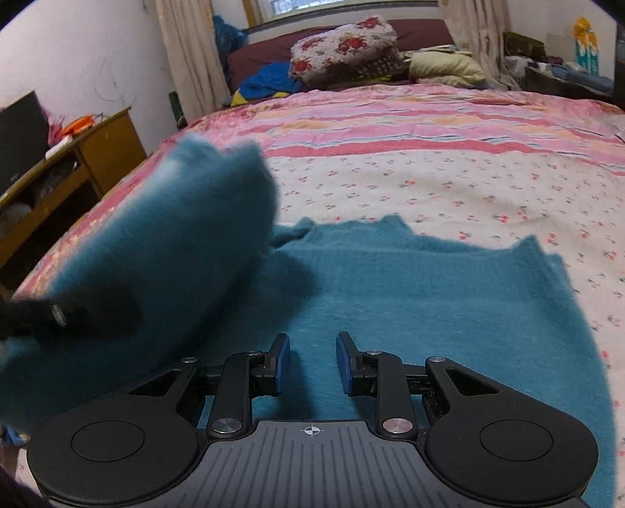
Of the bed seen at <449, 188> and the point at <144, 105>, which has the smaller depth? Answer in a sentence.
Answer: Looking at the bed seen at <449, 188> and the point at <144, 105>, what sits nearer the lens is the bed seen at <449, 188>.
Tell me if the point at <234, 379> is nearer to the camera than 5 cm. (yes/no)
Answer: No
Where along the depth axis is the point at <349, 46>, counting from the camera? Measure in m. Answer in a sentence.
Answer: From the viewpoint of this photo, the point at <349, 46> is 1.119 m away.
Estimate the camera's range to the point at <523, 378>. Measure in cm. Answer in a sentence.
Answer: The camera is separated from the point at <523, 378> by 12.6 cm.
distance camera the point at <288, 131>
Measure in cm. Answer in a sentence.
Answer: In camera coordinates, the point at <288, 131> has a depth of 60.7 cm.
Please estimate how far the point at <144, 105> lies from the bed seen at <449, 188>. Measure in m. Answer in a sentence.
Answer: As the crow flies, the point at <144, 105> to the bed seen at <449, 188> is 2.208 m.
